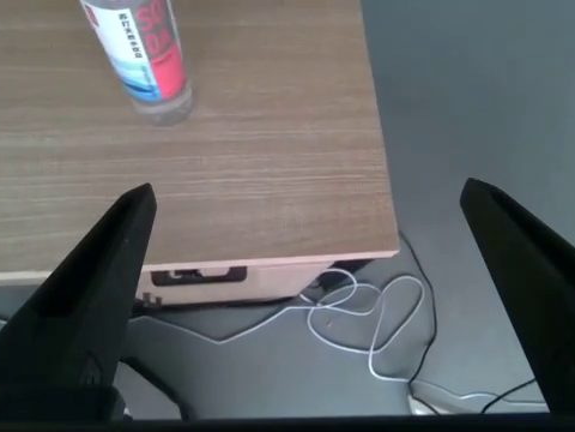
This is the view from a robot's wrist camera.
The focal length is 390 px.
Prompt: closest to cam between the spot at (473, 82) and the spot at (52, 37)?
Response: spot at (52, 37)

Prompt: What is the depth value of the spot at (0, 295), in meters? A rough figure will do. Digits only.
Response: 0.98

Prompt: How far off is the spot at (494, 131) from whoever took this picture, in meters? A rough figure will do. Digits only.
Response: 1.23

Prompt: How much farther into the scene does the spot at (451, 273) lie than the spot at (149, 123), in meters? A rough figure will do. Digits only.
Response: 0.71

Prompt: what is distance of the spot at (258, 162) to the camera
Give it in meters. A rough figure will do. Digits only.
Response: 0.39

